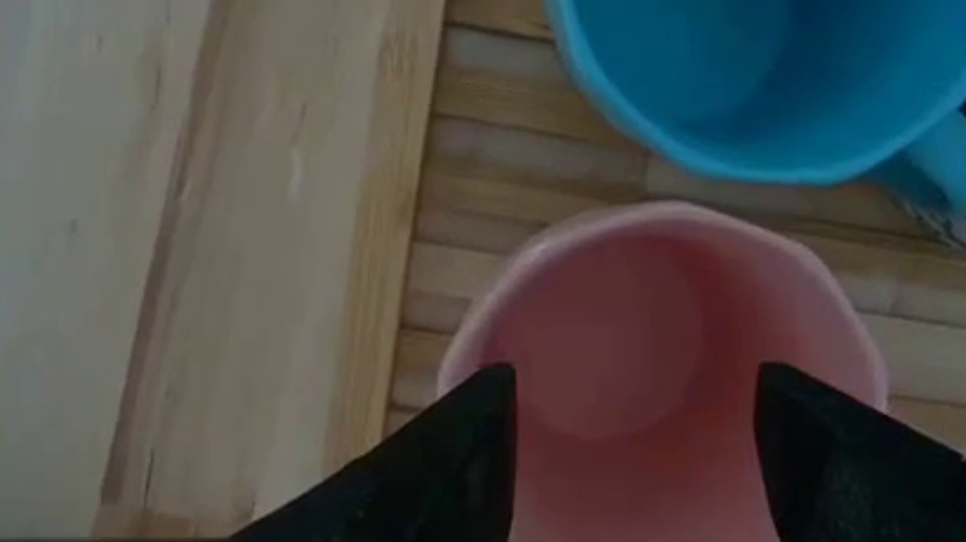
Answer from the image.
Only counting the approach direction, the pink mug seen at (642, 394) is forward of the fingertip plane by eleven centimetres.
